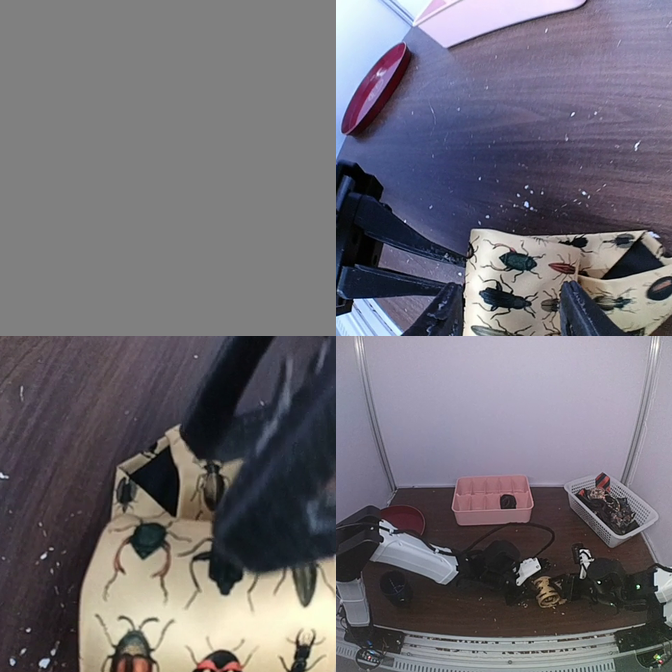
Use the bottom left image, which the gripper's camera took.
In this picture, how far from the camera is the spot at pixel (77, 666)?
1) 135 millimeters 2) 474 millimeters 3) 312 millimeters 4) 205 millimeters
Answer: 1)
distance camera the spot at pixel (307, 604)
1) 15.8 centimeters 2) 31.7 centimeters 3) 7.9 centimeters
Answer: 3)
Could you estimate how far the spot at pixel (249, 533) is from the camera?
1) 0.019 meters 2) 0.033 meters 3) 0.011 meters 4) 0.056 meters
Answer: 4)
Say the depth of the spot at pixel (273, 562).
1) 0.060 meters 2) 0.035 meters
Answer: 1)
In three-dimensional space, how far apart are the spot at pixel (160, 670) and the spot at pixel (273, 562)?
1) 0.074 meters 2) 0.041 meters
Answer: 2)
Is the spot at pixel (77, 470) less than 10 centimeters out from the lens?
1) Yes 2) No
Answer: 2)
